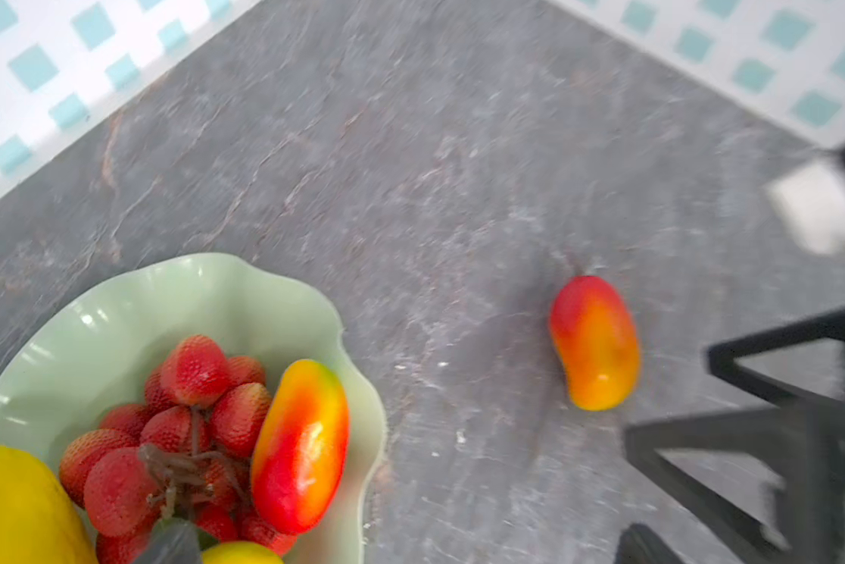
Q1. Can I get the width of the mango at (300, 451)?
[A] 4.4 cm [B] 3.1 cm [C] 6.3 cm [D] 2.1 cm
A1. [A]

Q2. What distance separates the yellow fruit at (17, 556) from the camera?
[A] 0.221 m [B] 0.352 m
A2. [A]

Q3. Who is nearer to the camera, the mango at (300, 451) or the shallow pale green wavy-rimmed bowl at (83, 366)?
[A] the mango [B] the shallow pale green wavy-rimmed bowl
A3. [A]

